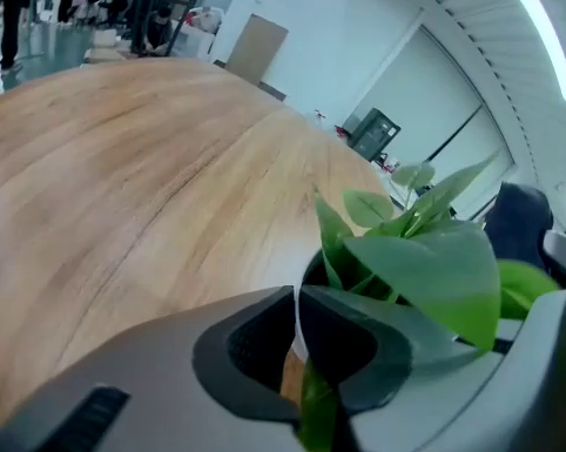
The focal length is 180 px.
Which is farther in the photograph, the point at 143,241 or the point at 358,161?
the point at 358,161

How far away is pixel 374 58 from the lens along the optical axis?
5.495ft

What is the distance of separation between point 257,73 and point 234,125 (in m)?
2.663

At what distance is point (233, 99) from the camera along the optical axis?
17.85 inches

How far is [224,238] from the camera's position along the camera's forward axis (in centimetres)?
20.2

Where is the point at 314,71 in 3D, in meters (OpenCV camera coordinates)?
(0.432, -2.273, 1.991)

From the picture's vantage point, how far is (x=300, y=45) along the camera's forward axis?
68.73 inches

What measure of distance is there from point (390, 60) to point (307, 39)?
1.282 meters

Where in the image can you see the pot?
(298, 334)

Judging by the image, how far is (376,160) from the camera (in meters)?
2.775

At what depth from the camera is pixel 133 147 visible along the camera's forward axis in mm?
197

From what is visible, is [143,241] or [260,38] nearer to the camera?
[143,241]

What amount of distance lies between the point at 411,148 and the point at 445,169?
0.974m

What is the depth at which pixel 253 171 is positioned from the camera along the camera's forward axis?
29.7 cm

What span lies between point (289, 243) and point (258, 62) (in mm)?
2974

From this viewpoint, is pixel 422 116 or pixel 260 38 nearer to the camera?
pixel 260 38

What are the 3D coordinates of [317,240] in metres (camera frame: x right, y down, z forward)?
(0.055, 0.023, 0.279)

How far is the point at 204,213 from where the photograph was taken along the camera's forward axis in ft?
0.680
